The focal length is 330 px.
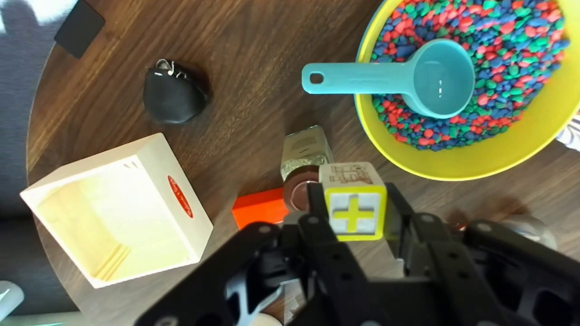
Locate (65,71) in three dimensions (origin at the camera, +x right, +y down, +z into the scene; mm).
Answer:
(-229, -94, 336)

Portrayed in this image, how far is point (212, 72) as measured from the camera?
13.02 inches

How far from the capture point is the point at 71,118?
0.36 meters

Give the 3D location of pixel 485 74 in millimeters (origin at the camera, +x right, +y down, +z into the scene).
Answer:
(162, -76, 279)

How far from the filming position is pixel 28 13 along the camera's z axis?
90.5cm

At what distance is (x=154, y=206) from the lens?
39.7 cm

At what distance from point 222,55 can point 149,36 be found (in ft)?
0.23

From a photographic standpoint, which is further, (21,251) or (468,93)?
(21,251)

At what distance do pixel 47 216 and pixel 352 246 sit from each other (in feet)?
1.12

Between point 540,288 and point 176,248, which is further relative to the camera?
point 176,248

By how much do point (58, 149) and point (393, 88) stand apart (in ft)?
1.19

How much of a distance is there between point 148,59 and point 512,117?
34.0 cm

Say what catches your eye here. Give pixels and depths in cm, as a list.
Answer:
- shaker (305, 149): 29.8 cm

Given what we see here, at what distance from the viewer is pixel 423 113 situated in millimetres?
270

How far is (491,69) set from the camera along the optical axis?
277 mm

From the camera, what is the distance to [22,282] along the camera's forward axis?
1105 millimetres

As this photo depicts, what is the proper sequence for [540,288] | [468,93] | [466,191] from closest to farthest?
[540,288]
[468,93]
[466,191]

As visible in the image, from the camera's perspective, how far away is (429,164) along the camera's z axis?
11.72 inches
